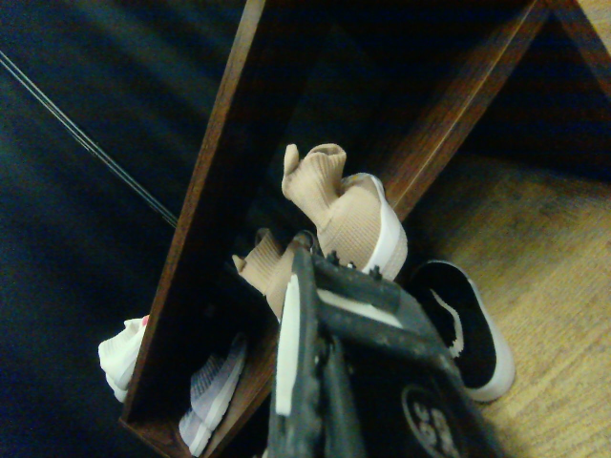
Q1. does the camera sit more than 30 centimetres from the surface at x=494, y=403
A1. nope

